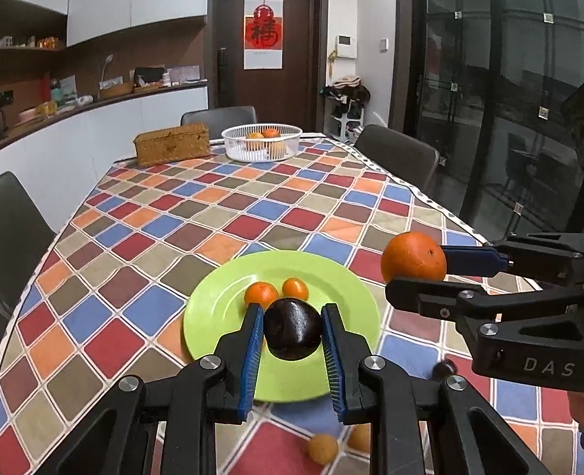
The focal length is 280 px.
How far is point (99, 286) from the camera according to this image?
0.340m

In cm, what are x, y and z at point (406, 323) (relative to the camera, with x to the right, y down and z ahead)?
(14.1, 10.5, 30.5)

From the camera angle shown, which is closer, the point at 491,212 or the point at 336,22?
the point at 491,212

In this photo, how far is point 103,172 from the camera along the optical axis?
1611 millimetres

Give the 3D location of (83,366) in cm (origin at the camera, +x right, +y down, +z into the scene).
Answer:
(-24.5, 14.9, 22.6)

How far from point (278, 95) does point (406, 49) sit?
117.9cm

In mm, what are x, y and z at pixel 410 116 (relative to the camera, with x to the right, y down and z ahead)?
(858, -873, 1721)

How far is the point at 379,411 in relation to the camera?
0.061 metres

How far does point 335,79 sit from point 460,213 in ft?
4.943

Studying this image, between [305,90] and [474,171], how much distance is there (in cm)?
163.8

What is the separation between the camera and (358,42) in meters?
1.895

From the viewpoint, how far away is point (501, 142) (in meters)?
1.056

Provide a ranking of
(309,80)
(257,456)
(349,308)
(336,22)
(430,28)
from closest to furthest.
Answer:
(257,456), (349,308), (430,28), (336,22), (309,80)

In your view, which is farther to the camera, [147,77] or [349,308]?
[147,77]

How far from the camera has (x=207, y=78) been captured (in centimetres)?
177.6

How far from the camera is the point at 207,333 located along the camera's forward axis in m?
0.274

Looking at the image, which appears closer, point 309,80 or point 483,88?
point 483,88

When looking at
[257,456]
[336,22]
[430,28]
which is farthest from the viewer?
[336,22]

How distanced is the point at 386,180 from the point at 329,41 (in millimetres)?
1901

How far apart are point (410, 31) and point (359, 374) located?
2.112 meters

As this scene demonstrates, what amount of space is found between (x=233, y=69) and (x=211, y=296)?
2232 millimetres

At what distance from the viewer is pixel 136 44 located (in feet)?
4.668

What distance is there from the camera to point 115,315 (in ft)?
0.975
